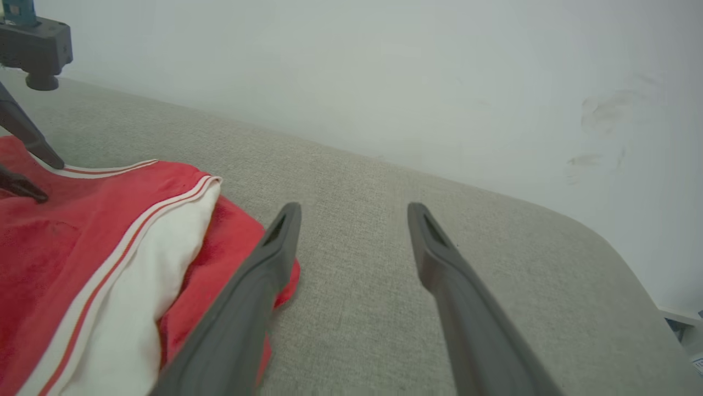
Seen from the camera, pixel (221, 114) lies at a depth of 0.581 m.
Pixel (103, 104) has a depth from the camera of 0.357 m.
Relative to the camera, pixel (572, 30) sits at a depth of 0.365 m.
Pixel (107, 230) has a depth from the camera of 0.161 m.
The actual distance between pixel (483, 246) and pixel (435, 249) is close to 0.215 m.
